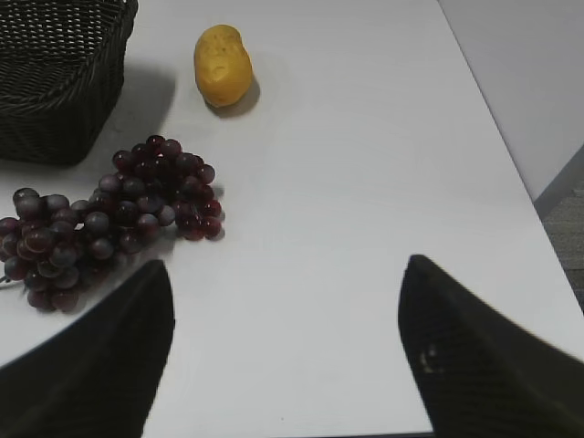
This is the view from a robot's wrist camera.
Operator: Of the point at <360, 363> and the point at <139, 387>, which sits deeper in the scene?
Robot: The point at <360, 363>.
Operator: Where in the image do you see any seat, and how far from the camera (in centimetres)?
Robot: No seat visible.
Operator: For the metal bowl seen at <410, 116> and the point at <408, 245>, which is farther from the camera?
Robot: Not in view.
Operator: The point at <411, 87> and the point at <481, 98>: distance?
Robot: 7.8 cm.
